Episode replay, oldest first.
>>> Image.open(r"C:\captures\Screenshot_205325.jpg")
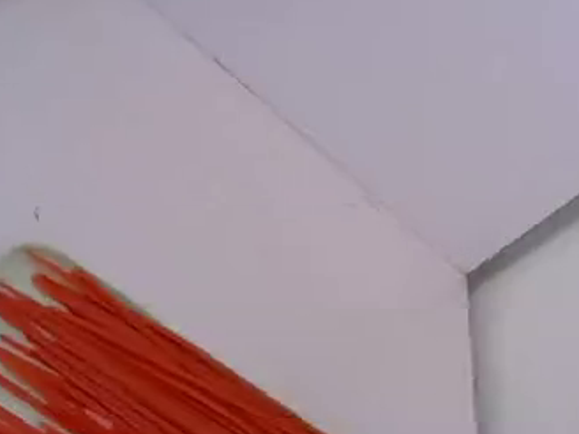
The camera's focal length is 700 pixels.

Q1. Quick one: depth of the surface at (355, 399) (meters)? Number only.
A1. 0.623

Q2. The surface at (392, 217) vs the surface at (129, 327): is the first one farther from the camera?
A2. yes

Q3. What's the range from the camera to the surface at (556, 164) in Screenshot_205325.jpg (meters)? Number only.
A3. 0.842

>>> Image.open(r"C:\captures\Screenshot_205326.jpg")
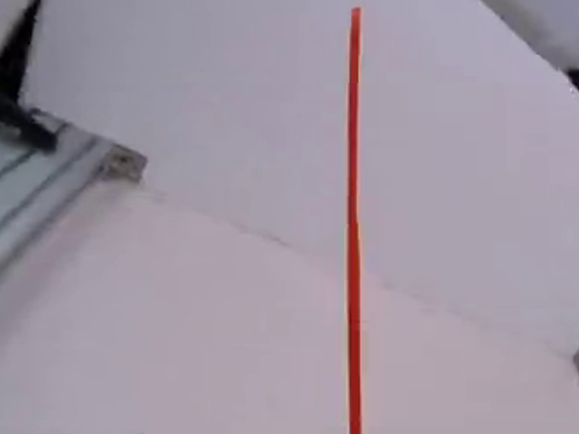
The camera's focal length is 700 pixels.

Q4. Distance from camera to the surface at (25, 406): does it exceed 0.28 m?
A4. yes

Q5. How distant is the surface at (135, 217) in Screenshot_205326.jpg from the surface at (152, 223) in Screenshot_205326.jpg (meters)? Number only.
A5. 0.020

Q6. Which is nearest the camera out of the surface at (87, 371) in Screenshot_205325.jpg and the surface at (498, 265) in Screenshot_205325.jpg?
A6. surface at (87, 371) in Screenshot_205325.jpg

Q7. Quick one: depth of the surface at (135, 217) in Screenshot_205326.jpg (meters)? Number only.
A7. 0.793

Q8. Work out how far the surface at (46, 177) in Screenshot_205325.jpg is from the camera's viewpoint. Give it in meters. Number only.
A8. 0.535

